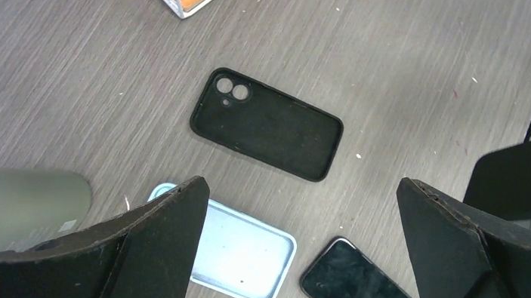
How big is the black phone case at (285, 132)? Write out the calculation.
Real span ≈ 15.3 cm
Edge pixels: (200, 96), (334, 153)
Span in the image = sqrt((334 - 200)^2 + (153 - 96)^2) = 146 px
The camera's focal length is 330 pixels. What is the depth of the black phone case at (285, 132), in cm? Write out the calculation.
Depth = focal length * real span / span in the image = 330 * 15.3 / 146 = 34.6 cm
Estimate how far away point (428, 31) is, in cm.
40.6
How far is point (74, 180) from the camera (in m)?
0.285
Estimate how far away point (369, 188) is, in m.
0.367
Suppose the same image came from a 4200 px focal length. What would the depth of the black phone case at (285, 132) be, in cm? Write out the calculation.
Depth = focal length * real span / span in the image = 4200 * 15.3 / 146 = 440.1 cm
